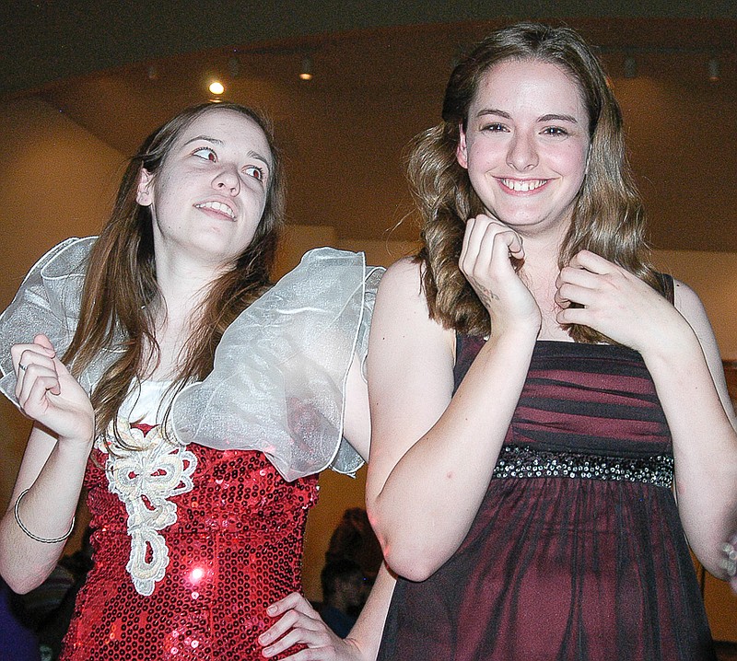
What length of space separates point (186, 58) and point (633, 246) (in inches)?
153

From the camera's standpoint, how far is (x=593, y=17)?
4289mm

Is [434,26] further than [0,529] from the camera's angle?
Yes

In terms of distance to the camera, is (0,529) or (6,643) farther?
(6,643)

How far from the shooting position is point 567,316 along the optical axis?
4.77ft

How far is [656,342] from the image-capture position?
4.66 ft

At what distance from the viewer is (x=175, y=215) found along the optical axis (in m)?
1.91

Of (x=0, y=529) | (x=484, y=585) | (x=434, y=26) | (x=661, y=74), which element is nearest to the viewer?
(x=484, y=585)

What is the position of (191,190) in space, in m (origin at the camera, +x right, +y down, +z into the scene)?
(-0.36, -0.28, 1.91)

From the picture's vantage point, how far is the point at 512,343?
55.1 inches

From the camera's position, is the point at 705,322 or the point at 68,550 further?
the point at 68,550

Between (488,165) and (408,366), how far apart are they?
35cm

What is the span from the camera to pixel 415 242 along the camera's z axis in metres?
1.90

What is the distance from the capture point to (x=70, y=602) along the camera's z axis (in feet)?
9.97

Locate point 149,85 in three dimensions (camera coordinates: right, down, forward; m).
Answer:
(-1.34, -1.50, 5.83)

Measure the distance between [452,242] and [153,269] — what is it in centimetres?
77

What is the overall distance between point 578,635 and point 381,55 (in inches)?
174

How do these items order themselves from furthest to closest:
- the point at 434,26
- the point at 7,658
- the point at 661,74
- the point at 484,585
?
1. the point at 661,74
2. the point at 434,26
3. the point at 7,658
4. the point at 484,585

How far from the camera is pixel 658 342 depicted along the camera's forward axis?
142cm

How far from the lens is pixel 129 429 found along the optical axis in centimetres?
178

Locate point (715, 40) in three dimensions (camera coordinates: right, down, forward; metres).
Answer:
(1.82, -1.52, 5.00)

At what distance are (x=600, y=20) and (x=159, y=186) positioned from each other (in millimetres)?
3159

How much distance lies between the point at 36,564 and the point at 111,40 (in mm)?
3640
